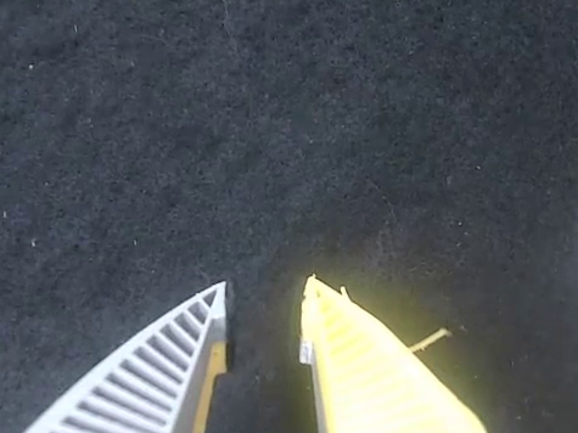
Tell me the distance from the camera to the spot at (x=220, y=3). About 20.0 centimeters.
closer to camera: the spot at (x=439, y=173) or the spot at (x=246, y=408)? The spot at (x=246, y=408).
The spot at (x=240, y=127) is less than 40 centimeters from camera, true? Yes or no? Yes.
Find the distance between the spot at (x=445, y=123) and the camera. About 19.6 centimeters.
